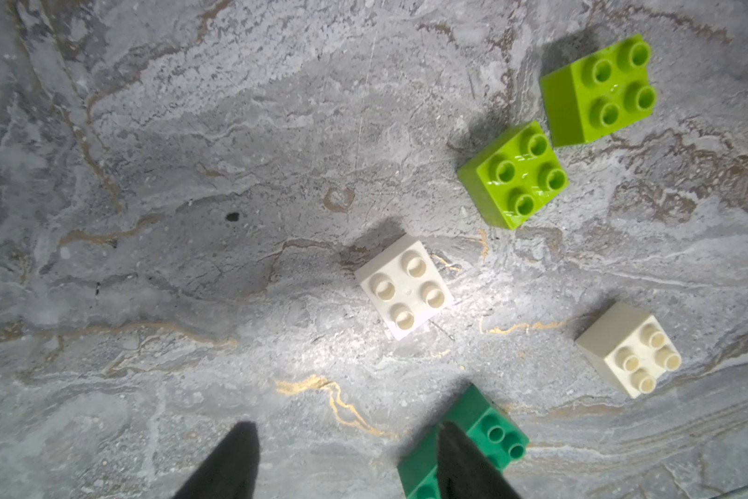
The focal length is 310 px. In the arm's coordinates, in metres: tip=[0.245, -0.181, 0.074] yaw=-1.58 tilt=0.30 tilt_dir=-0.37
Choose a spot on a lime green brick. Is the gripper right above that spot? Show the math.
Lime green brick: at (600, 96)
Going straight down, the gripper lands at: (334, 346)
Offset right in the image ≈ 0.111 m
Offset up in the image ≈ 0.109 m
Image right, in the arm's axes = (cos(yaw), sin(yaw)) = (cos(-1.58), sin(-1.58)) = (-0.009, -1.000)
Image up, in the arm's axes = (-sin(yaw), cos(yaw)) = (1.000, -0.009)
Move = offset right × image right + offset up × image up = 0.111 × (-0.009, -1.000) + 0.109 × (1.000, -0.009) = (0.108, -0.112) m
Goal = tip + move = (0.245, -0.181) + (0.108, -0.112) = (0.353, -0.293) m
Length of the move = √(0.108² + (-0.112)²) = 0.156 m
Lined up (within 0.02 m)? 0.156 ≥ 0.02, so no
